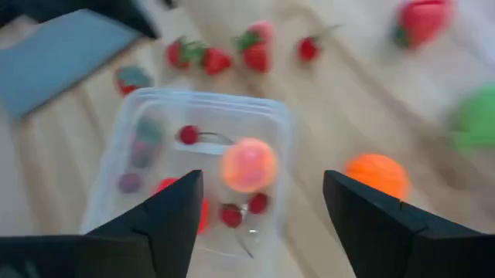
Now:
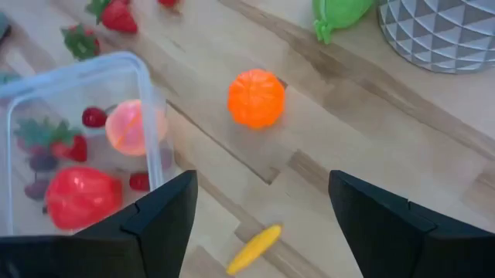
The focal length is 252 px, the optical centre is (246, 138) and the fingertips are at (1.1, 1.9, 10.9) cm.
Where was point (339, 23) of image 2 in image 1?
[482, 135]
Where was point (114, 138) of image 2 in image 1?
[229, 171]
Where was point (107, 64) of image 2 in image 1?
[254, 105]
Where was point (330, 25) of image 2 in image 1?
[473, 134]
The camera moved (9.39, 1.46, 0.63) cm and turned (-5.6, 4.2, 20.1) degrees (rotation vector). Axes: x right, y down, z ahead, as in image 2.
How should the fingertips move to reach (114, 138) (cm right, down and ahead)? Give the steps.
In image 1: (229, 171)
Lens distortion: small
With the camera's turn undone = (229, 171) rotated by (5.6, -4.2, -20.1) degrees = (219, 154)
Parallax in x = 219 - 114 = 105 px
Pixels from centre = 219 - 246 = -27 px
Depth = (focal length × move right - pixels from centre × move ahead) / parallax = (252 × 9.39 - (-27) × 0.63) / 105 = (2366.28 - (-17.01)) / 105 = 2383.29 / 105 = 22.7 cm
Right of the camera = (x - centre x) × depth / focal length = (114 - 246) × 22.7 / 252 = -11.9 cm
Down from the camera = (y - centre y) × depth / focal length = (138 - 138) × 22.7 / 252 = 0.0 cm
From the fingertips = (right, down, depth) - fingertips = (-11.9, 0.0, 22.7) - (1.1, 1.9, 10.9) = (-13.0, -1.9, 11.8) cm
Between the fingers? no
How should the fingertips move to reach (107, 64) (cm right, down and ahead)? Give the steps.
In image 1: (254, 105)
Lens distortion: small
With the camera's turn undone = (254, 105) rotated by (5.6, -4.2, -20.1) degrees = (219, 82)
Parallax in x = 219 - 107 = 112 px
Pixels from centre = 219 - 246 = -27 px
Depth = (focal length × move right - pixels from centre × move ahead) / parallax = (252 × 9.39 - (-27) × 0.63) / 112 = (2366.28 - (-17.01)) / 112 = 2383.29 / 112 = 21.3 cm
Right of the camera = (x - centre x) × depth / focal length = (107 - 246) × 21.3 / 252 = -11.7 cm
Down from the camera = (y - centre y) × depth / focal length = (64 - 138) × 21.3 / 252 = -6.3 cm
From the fingertips = (right, down, depth) - fingertips = (-11.7, -6.3, 21.3) - (1.1, 1.9, 10.9) = (-12.8, -8.2, 10.4) cm
Between the fingers? no
